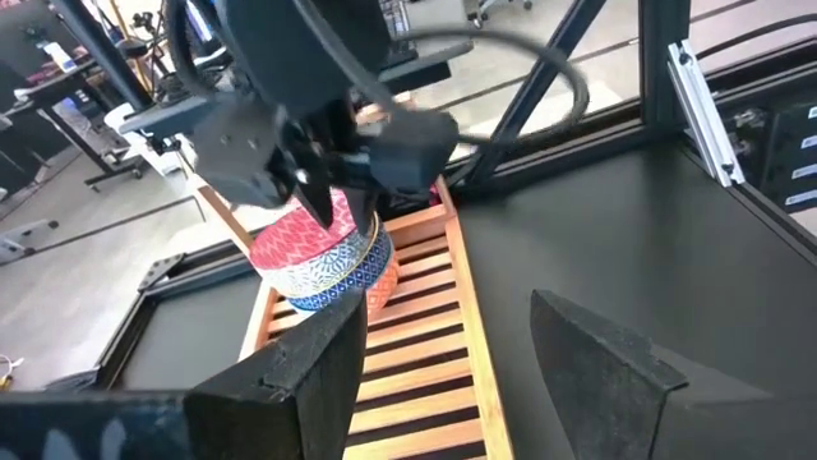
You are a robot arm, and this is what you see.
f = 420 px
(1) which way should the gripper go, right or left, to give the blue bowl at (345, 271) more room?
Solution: right
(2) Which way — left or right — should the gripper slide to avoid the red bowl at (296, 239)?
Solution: right
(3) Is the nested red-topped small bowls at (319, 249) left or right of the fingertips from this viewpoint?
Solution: left
